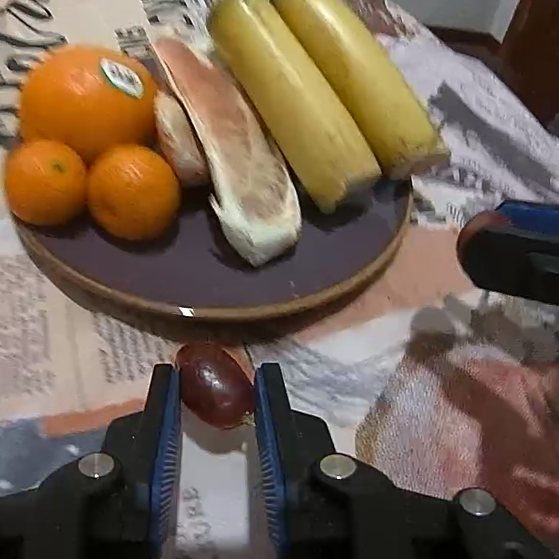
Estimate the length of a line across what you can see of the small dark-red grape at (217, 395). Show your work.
Real span: about 2.4 cm
Edges: (208, 342), (224, 429)
Span in pixels = sqrt((224 - 208)^2 + (429 - 342)^2) = 88 px
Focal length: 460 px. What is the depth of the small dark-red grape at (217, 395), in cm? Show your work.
Depth = focal length * real span / span in pixels = 460 * 2.4 / 88 = 12.5 cm
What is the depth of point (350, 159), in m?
0.181
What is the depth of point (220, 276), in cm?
17.5
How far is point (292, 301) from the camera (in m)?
0.154
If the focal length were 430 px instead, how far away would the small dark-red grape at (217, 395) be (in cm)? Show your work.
Depth = focal length * real span / span in pixels = 430 * 2.4 / 88 = 11.7 cm
